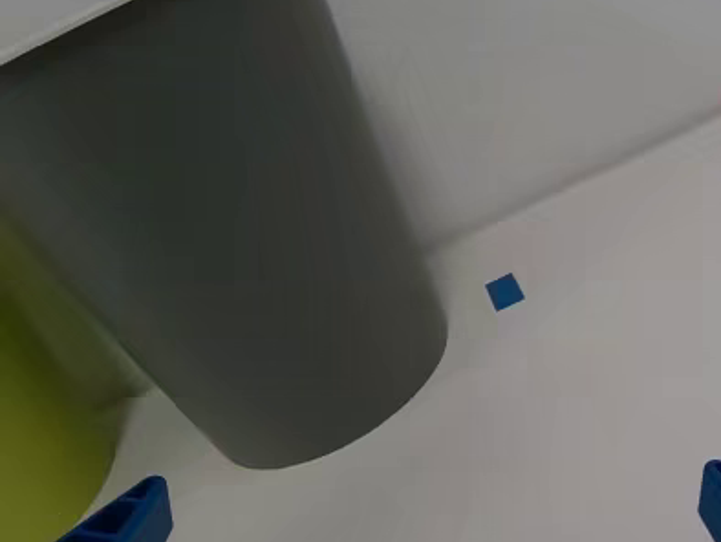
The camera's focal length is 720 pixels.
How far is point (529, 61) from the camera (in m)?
0.50
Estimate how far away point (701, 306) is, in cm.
35.0
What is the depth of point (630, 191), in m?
0.48
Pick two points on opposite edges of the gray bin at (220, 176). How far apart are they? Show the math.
True size ≈ 15.6 cm
Opposite edges: (71, 281), (381, 164)
Size in pixels = √((381 - 71)² + (281 - 164)²) = 331 px
